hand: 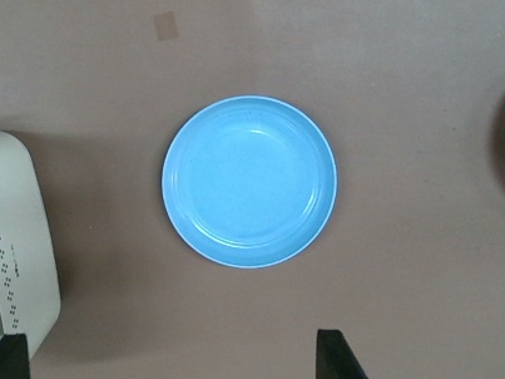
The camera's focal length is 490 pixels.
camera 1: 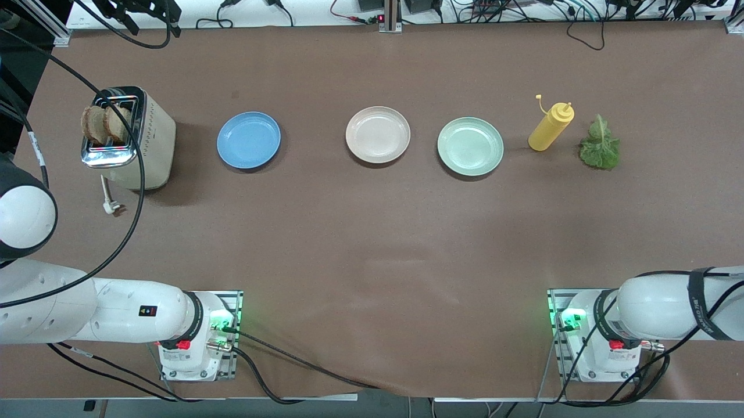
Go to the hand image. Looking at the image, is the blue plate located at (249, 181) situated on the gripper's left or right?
right
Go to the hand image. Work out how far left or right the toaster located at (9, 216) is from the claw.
left by 7.0 inches
